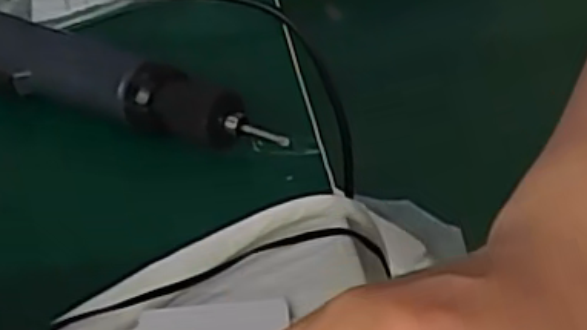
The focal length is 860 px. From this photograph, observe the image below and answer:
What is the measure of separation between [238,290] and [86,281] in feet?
0.22

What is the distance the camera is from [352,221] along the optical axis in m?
0.41

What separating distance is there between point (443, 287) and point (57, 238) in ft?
0.87

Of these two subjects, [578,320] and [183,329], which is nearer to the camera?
[578,320]

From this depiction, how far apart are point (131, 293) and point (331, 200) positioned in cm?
10.2

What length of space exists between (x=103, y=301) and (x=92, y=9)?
0.28 m

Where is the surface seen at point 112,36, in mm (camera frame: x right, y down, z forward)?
(-120, -86, 591)

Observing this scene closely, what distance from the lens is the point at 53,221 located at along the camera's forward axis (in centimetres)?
43.3

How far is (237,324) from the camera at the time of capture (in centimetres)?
34.1

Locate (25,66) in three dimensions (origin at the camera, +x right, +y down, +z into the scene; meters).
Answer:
(-0.151, -0.055, 0.501)

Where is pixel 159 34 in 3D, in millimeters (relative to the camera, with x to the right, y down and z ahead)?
(-92, -90, 607)

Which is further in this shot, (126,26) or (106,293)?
(126,26)

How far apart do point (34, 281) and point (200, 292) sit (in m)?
0.08

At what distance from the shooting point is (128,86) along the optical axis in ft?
1.53

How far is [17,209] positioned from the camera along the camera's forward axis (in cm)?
44.9

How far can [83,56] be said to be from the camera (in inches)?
19.40

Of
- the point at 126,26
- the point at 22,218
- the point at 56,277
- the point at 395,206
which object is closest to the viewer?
the point at 56,277

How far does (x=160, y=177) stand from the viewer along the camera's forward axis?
17.64 inches

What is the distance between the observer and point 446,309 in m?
0.19

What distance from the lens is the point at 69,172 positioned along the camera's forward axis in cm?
46.1

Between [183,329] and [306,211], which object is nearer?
[183,329]

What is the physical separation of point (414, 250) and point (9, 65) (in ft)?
1.71

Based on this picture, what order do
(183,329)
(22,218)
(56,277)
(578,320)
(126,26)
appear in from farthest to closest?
(126,26) > (22,218) > (56,277) > (183,329) > (578,320)
